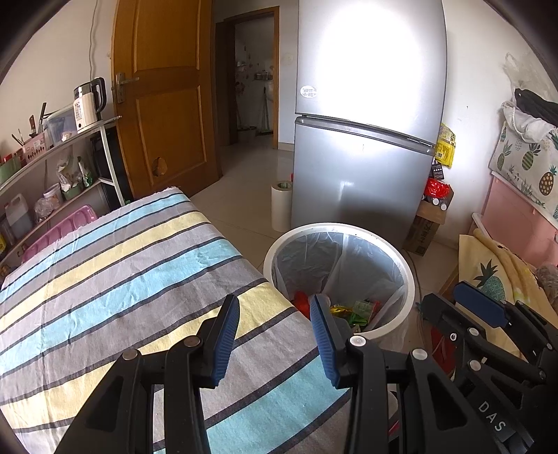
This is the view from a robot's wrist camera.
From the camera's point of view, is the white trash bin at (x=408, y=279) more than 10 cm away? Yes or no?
yes

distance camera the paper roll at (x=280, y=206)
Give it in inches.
around 41.8 in

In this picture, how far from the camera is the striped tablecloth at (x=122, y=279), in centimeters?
around 23.6 cm

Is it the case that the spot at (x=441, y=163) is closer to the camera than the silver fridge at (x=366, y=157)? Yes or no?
no

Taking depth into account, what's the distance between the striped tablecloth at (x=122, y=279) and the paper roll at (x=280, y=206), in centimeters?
around 89.2 cm

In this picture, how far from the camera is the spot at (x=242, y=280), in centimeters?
around 24.5 cm

